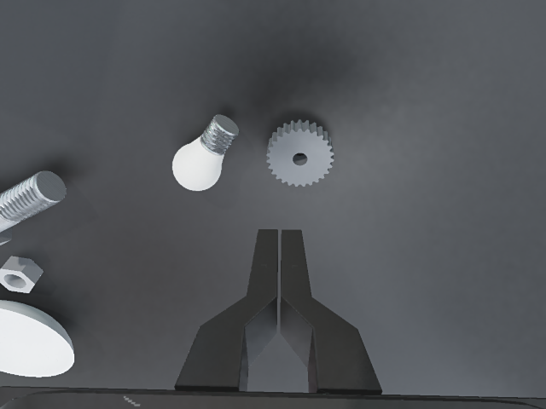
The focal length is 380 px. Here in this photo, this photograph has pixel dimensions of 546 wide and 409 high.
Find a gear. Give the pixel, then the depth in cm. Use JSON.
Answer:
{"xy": [304, 143], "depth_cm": 15.6}

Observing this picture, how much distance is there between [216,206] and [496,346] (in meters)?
0.211

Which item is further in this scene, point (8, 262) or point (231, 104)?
point (8, 262)

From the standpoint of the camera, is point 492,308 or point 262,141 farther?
point 492,308

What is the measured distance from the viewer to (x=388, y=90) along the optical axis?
14.9cm

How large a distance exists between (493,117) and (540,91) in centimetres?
1.8

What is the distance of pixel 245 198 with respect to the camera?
18.6 cm

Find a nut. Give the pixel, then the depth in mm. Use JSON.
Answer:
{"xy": [22, 270], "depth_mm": 213}

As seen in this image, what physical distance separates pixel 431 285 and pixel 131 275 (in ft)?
0.578

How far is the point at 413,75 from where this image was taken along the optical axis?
14.5cm

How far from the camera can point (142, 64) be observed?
0.147 m

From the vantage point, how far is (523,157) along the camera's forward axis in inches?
6.49

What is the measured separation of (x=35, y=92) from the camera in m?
0.157

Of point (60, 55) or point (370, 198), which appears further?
point (370, 198)

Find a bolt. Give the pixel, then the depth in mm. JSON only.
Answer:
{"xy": [28, 200], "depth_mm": 167}

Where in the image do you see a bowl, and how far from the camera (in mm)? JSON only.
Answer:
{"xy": [32, 342], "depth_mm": 269}

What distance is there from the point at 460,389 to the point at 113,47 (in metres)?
0.323

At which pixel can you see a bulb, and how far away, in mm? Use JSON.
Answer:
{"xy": [205, 155], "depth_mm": 152}

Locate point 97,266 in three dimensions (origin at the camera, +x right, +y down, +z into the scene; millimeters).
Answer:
(-103, 36, 222)

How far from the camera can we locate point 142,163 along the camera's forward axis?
17.6 cm

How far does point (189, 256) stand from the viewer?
213 millimetres

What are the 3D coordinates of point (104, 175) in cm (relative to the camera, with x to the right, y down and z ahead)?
(-8.1, -1.4, 18.1)
